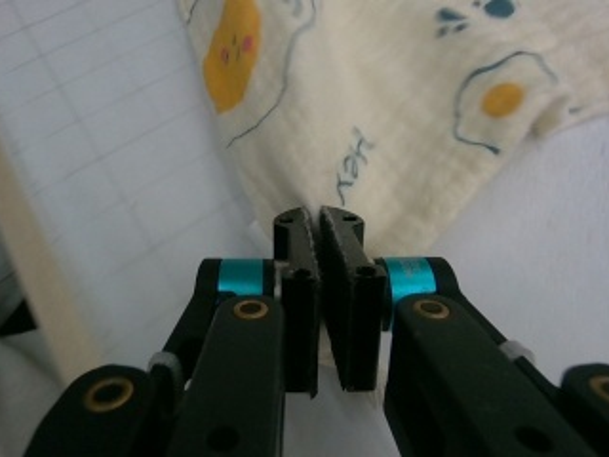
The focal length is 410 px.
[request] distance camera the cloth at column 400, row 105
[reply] 5 inches
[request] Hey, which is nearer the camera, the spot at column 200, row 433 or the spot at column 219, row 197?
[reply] The spot at column 200, row 433
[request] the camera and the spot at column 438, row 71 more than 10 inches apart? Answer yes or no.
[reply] No
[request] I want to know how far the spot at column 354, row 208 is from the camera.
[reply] 4 inches
